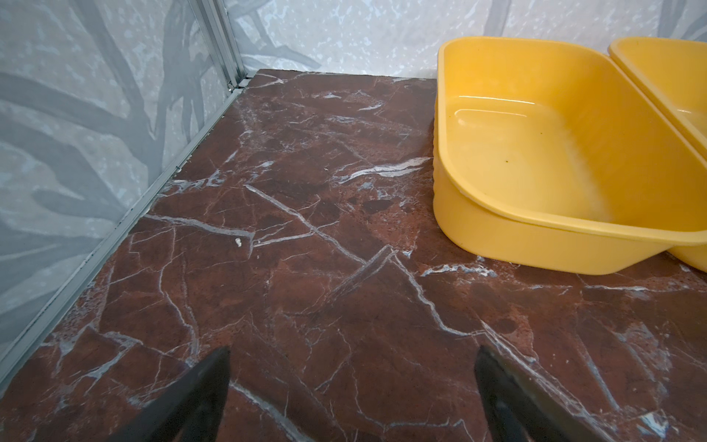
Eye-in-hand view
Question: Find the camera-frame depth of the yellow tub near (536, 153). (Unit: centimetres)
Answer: 25.4 cm

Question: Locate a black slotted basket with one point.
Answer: Not in the image

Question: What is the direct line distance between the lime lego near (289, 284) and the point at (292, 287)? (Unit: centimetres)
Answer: Not in frame

